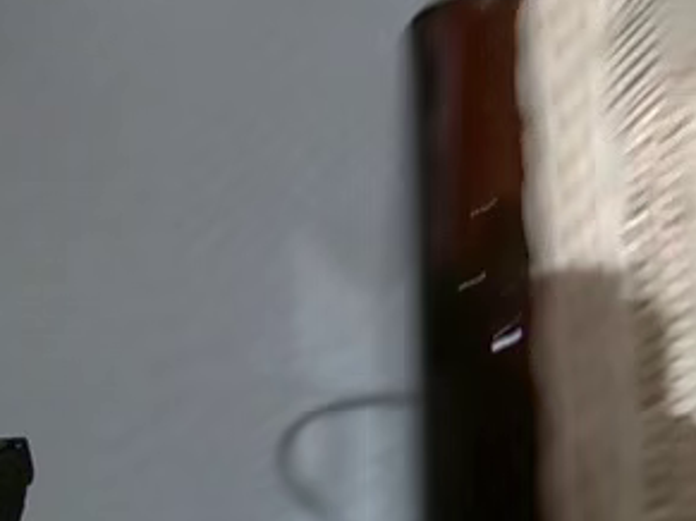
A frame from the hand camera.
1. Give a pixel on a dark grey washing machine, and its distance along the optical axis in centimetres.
no dark grey washing machine in view
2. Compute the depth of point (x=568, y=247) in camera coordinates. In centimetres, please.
18.4
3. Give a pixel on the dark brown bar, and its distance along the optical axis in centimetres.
(x=472, y=469), 22.6cm
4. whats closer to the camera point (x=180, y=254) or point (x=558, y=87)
point (x=558, y=87)
